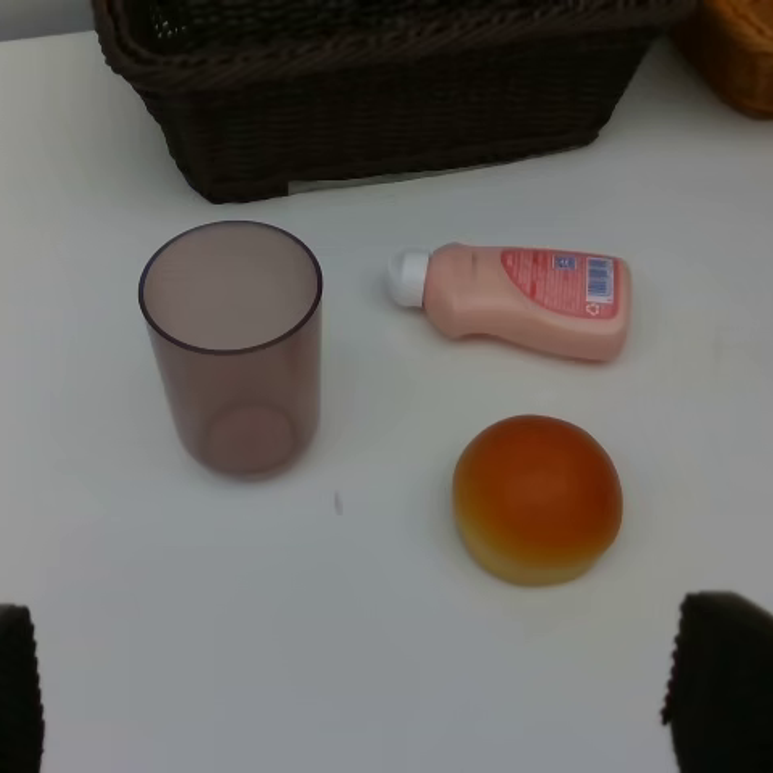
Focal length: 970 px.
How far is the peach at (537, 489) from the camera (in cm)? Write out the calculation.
True size ~ 6.8 cm
Endpoints: (537, 416), (537, 585)
Apparent size = 585 - 416 = 169 px
Distance = focal length * true size / apparent size = 970 * 6.8 / 169 = 39.0 cm
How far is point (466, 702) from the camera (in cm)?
37.1
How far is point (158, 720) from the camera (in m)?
0.366
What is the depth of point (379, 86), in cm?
47.4
